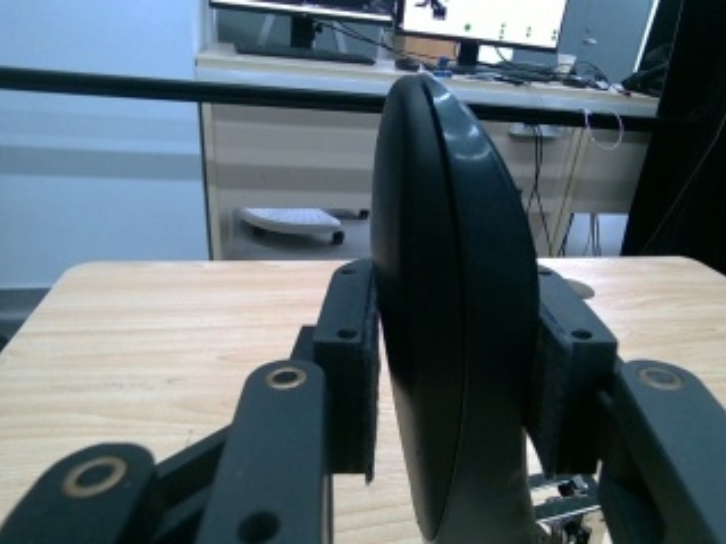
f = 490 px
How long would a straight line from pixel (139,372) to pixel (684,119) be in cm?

142 cm.

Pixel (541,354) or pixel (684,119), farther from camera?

Pixel (684,119).

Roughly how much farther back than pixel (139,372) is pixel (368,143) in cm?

114 cm.

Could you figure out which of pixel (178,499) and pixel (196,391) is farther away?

Pixel (196,391).

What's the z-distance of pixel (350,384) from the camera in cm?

8 cm.

